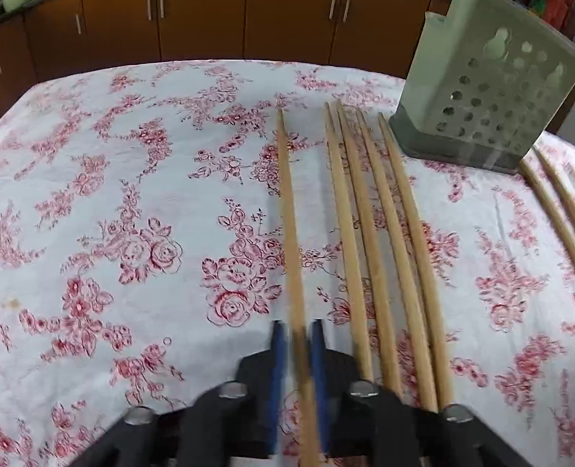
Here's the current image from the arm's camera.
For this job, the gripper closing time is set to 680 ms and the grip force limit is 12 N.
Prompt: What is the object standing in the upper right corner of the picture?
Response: It is a grey-green container with small holes near its base.

Prompt: What is the direct line distance between the red-flowered tablecloth at pixel <99, 227> and the pale green perforated utensil holder at pixel <489, 102> in cm?
Response: roughly 26.9 cm

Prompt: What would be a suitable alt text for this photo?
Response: A dark gripper reaches toward slim wooden sticks laid out on a white cloth with a red floral pattern.

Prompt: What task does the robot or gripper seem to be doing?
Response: Picking up thin wooden sticks

Prompt: Tell me the distance from the viewpoint to pixel <521, 273>. Report lengths in cm.
Response: 16.0 cm, roughly.

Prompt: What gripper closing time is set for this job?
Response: The gripper closing time is set to 680 ms.

